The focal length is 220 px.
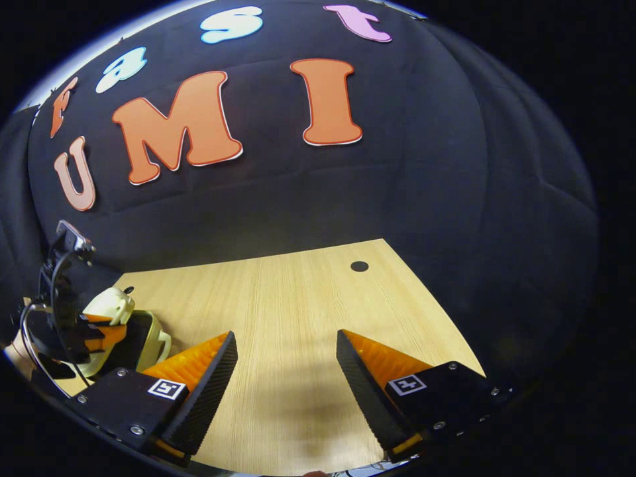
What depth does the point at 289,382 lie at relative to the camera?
0.932 feet

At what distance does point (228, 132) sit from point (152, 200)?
319 millimetres

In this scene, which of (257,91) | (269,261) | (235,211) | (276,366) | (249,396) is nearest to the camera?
(249,396)

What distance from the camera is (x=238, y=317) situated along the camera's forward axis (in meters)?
0.44

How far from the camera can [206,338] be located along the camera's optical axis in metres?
0.38

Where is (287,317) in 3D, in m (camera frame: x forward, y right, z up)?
(0.430, -0.062, -0.196)

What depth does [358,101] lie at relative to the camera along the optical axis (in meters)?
0.43

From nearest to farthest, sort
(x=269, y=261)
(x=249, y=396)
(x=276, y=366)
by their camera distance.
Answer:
(x=249, y=396) < (x=276, y=366) < (x=269, y=261)

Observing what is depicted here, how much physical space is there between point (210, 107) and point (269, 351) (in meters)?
0.64

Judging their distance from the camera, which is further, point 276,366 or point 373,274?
point 373,274

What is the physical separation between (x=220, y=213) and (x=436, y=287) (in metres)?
0.77

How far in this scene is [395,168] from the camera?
544 millimetres

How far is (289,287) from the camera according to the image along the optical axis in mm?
522

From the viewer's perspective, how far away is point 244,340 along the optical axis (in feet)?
1.23

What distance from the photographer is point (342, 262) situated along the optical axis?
59.5cm

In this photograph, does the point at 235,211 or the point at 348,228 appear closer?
the point at 235,211

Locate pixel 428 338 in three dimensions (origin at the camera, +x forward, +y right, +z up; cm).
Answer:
(33.1, 22.7, -21.1)

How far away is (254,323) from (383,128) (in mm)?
629

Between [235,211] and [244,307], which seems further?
[235,211]

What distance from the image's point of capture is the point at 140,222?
1.633 feet

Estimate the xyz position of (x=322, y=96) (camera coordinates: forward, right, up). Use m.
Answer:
(0.411, 0.031, 0.391)

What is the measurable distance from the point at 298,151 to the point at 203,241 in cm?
41.0

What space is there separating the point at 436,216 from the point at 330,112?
455 mm
